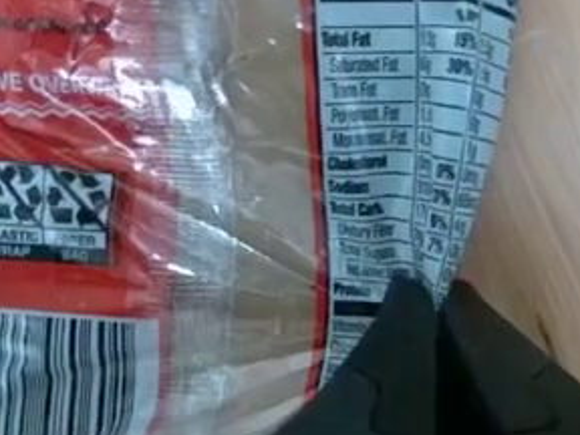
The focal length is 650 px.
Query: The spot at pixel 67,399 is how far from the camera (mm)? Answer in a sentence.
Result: The distance from the camera to the spot at pixel 67,399 comes out to 117 mm.
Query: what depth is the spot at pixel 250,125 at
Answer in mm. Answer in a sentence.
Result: From the lens, the spot at pixel 250,125 is about 112 mm away.
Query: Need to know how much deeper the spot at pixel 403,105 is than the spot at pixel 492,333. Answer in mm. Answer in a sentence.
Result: The spot at pixel 403,105 sits deeper in the scene than the spot at pixel 492,333, by 20 mm.
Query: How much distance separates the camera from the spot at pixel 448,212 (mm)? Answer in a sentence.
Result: The camera sees the spot at pixel 448,212 at a depth of 101 mm.
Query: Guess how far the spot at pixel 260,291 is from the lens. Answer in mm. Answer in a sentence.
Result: The camera sees the spot at pixel 260,291 at a depth of 113 mm.
